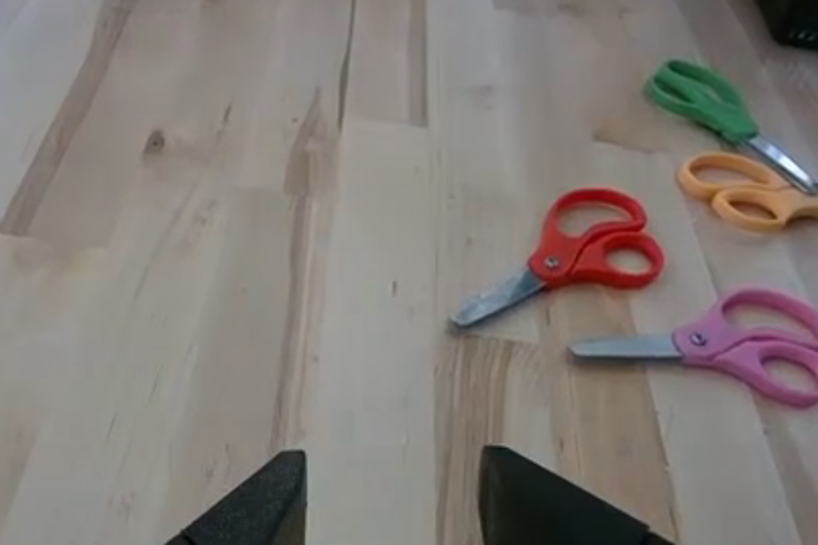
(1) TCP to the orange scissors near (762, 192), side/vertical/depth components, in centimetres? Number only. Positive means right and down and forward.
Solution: (+20.1, -2.3, +23.8)
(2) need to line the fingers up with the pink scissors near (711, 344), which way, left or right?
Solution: right
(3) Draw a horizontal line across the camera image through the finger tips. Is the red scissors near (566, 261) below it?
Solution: no
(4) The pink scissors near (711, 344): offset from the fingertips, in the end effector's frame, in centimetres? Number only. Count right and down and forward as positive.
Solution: (+14.0, +2.9, +15.3)
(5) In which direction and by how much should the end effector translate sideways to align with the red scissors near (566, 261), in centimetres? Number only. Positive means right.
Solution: +8.7
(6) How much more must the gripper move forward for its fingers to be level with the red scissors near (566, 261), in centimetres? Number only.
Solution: 17.9
